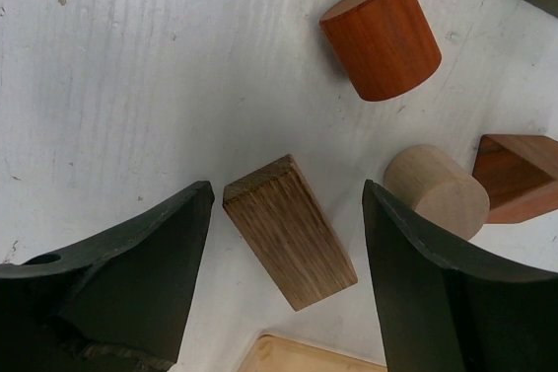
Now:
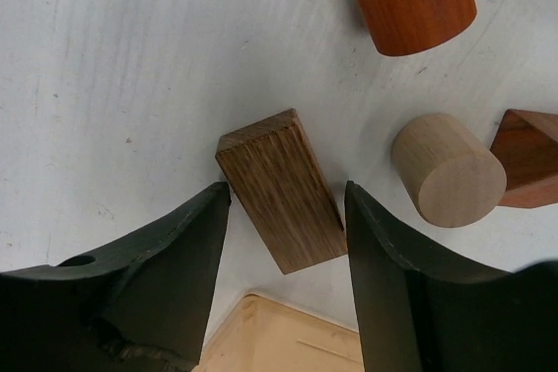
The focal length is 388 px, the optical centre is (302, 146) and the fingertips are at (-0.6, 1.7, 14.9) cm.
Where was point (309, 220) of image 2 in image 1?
[314, 256]
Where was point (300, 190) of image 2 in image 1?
[303, 229]
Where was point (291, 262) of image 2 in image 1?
[301, 298]
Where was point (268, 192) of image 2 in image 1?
[274, 234]
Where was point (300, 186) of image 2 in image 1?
[303, 224]
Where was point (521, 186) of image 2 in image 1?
[503, 204]
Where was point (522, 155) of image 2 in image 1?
[500, 175]
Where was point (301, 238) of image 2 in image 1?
[308, 274]
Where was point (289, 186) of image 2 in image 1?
[293, 225]
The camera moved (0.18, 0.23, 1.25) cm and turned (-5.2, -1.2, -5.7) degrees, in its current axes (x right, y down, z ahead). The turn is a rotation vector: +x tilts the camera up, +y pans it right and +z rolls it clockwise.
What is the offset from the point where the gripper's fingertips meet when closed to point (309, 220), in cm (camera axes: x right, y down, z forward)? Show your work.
In image 1: (314, 256)
Lens distortion: small
Corrected for the turn = (314, 256) rotated by (5.2, 1.2, 5.7) degrees = (313, 220)
Shift in x = 313 - 309 = 4 px, too small to triangulate
Depth by eye ≈ 14.1 cm
Right of the camera = (x - centre x) · depth / focal length = (309 - 302) · 14.1 / 388 = 0.3 cm
Down from the camera = (y - centre y) · depth / focal length = (220 - 146) · 14.1 / 388 = 2.7 cm
From the fingertips = (right, down, depth) - fingertips = (0.3, 2.7, 14.1) - (-0.6, 1.7, 14.9) = (0.9, 1.0, -0.8) cm
Between the fingers? yes
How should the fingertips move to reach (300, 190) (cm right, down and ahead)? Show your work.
In image 1: (303, 229)
Lens distortion: small
Corrected for the turn = (303, 229) rotated by (5.2, 1.2, 5.7) degrees = (305, 193)
Shift in x = 305 - 300 = 5 px, too small to triangulate
Depth by eye ≈ 13.5 cm
Right of the camera = (x - centre x) · depth / focal length = (300 - 302) · 13.5 / 388 = -0.1 cm
Down from the camera = (y - centre y) · depth / focal length = (190 - 146) · 13.5 / 388 = 1.5 cm
From the fingertips = (right, down, depth) - fingertips = (-0.1, 1.5, 13.5) - (-0.6, 1.7, 14.9) = (0.5, -0.2, -1.4) cm
Between the fingers? maybe
